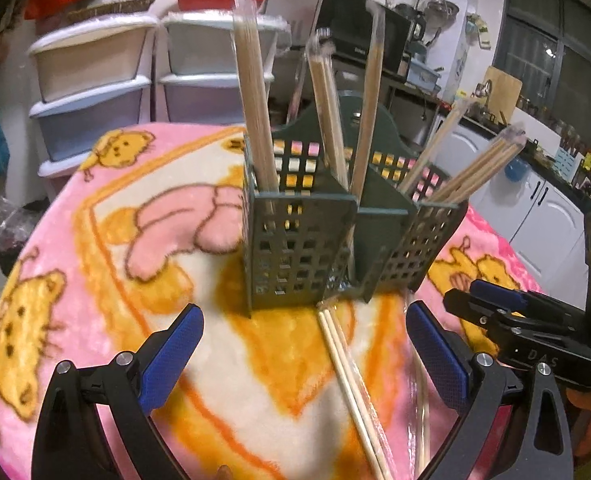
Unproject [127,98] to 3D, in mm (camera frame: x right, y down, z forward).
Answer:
(-419, -350, 440)

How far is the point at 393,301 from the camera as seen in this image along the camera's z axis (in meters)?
0.228

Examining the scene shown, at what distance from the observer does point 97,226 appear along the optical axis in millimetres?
226

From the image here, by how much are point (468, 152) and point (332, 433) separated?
5.499 ft

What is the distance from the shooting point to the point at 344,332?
0.195m

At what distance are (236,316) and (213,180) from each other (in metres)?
0.220

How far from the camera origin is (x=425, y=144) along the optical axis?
143.4 cm

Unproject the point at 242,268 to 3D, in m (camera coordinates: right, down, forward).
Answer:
(-0.049, 0.027, 0.228)

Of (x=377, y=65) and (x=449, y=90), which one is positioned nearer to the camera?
(x=377, y=65)

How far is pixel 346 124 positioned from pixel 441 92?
1.868 m

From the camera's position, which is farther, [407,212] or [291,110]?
[291,110]

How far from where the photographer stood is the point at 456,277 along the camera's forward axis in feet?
0.894

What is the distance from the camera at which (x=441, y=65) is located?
1.291m

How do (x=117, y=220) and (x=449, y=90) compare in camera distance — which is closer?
(x=117, y=220)

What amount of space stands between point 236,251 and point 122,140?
15.73 inches

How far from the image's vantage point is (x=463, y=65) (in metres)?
1.313

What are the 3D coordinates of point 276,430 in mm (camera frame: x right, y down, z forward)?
(-13, 123, 127)

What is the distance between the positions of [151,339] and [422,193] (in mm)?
238

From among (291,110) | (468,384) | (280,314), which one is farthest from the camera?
(291,110)

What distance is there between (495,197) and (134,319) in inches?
68.49

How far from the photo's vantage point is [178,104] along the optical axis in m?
0.541

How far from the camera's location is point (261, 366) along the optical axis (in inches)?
6.35

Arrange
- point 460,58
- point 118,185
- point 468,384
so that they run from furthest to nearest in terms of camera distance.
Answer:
point 460,58
point 118,185
point 468,384
